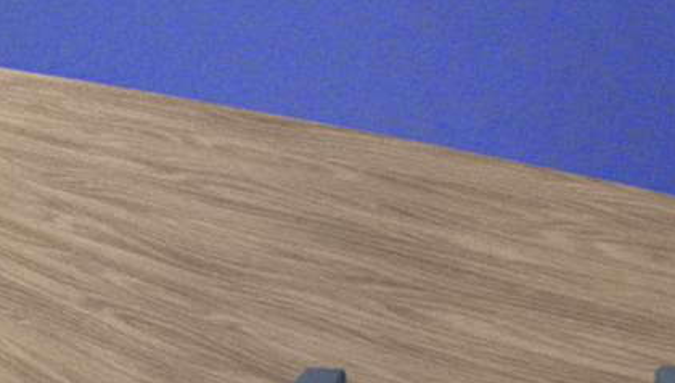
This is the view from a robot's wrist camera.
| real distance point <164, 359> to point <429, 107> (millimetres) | 1332 |
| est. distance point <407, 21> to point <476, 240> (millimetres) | 1533 |
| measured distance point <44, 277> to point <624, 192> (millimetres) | 422 |
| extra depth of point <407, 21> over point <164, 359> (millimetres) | 1427 |
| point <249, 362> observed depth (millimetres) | 420 |
